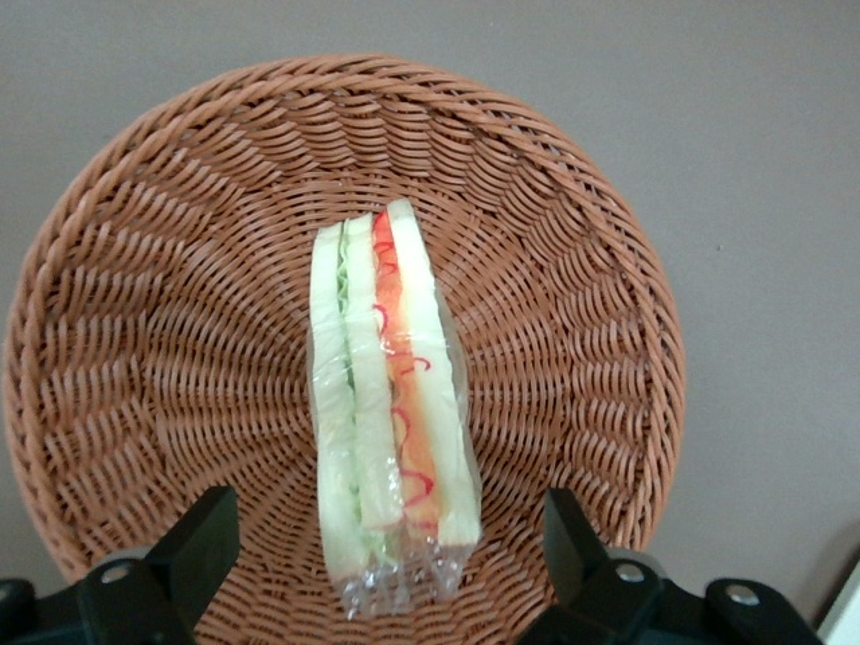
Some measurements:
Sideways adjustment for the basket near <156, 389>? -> 12.8 centimetres to the left
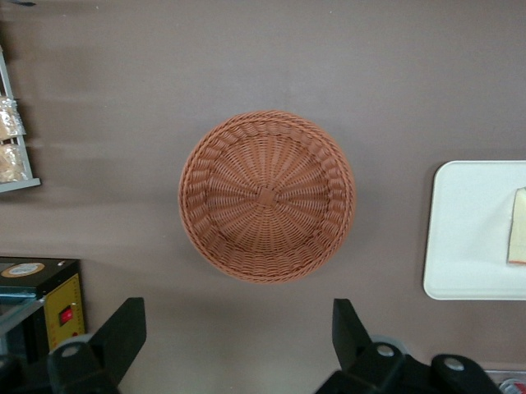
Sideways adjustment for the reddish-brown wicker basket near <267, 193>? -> 1.8 centimetres to the right
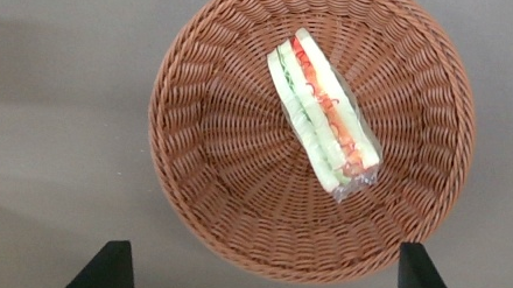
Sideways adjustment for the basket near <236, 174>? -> 5.4 centimetres to the left
